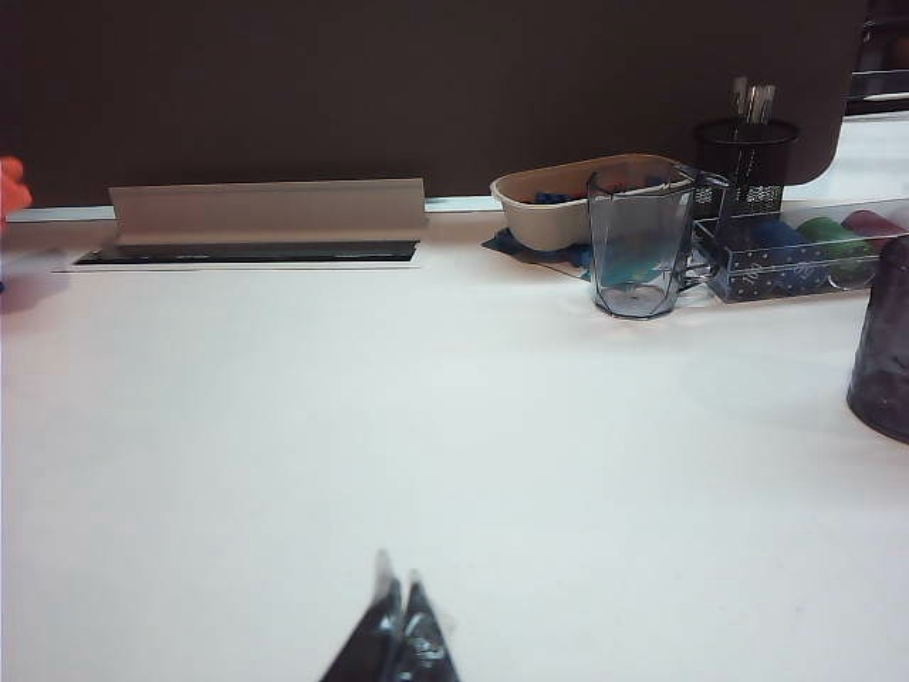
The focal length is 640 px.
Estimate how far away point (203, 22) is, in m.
0.658
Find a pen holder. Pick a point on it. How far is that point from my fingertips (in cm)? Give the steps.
Where the fingertips would meet: pixel (402, 590), depth ≈ 9.6 cm
Pen holder: pixel (749, 152), depth ≈ 57.1 cm
Forward = object depth - fingertip depth = 57.1 - 9.6 = 47.5 cm
Right of the fingertips ≈ 26.1 cm
Down from the fingertips ≈ -20.1 cm
Distance = √(forward² + right² + down²) = √(47.5² + 26.1² + (-20.1)²) = 57.8 cm
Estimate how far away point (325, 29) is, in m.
0.646
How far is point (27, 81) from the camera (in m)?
0.717
